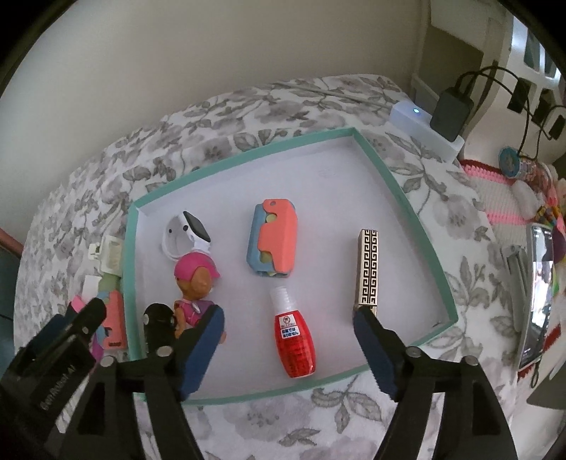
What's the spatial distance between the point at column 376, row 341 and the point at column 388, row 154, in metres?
0.244 m
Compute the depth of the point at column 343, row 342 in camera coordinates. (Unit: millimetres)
168 mm
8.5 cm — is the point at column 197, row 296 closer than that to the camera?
Nope
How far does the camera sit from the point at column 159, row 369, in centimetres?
6.1 cm
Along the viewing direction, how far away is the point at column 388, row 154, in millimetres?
239 mm
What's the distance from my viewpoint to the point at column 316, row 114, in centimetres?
28.1 cm
